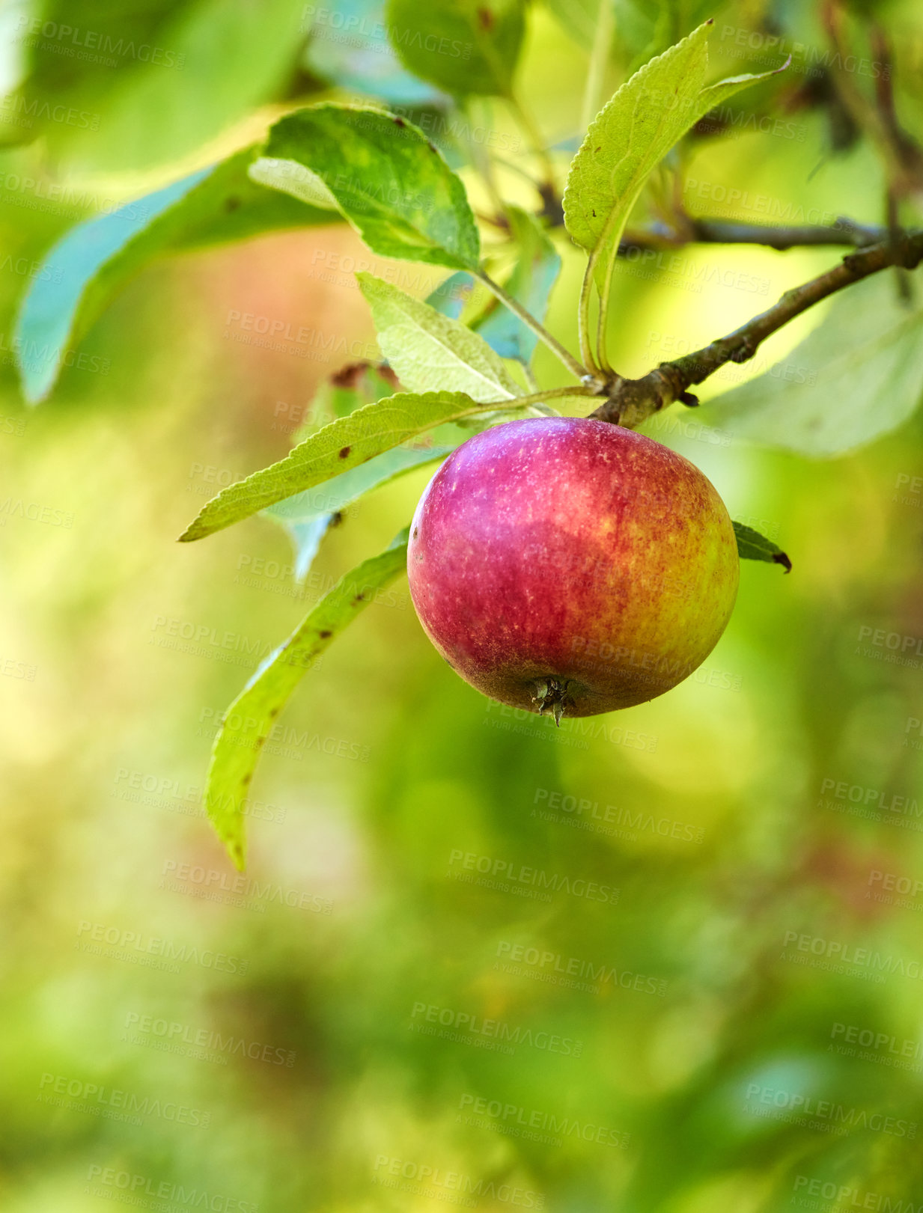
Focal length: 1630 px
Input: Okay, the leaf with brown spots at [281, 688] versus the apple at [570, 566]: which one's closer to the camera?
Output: the apple
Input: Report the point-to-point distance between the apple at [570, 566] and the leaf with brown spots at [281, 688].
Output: 9.1 cm
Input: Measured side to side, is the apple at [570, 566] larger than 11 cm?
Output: no
